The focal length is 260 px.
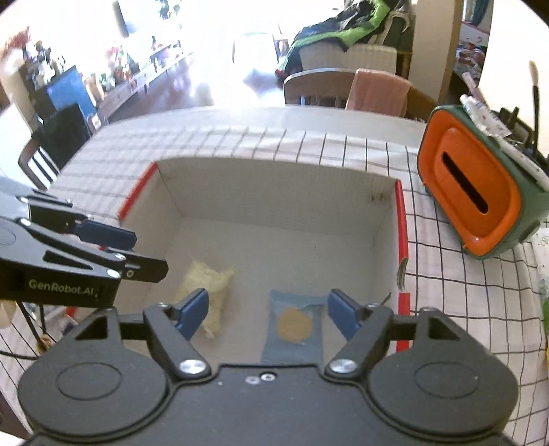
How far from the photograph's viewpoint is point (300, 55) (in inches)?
57.50

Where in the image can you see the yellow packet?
(205, 284)

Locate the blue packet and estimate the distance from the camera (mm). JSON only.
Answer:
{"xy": [294, 325], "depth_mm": 268}

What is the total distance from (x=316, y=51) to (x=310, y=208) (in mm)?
1614

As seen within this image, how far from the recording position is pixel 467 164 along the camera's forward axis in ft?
0.800

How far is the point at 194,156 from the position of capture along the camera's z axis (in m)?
0.292

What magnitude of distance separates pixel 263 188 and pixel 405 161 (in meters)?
0.273

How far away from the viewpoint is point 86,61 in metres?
1.759

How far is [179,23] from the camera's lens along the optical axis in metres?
2.904

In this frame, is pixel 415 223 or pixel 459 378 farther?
pixel 415 223

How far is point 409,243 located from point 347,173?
0.454ft

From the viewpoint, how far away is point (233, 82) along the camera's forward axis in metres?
2.497

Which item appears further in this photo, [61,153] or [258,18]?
[258,18]

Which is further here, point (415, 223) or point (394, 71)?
point (394, 71)

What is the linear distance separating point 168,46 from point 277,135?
359.7cm

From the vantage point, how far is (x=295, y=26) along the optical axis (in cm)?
302.6

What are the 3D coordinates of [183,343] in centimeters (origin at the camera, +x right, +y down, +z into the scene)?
(-2.5, 3.1, 6.5)

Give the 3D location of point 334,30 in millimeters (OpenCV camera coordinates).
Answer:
(462, -1459, 1373)

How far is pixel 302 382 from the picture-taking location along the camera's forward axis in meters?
0.052
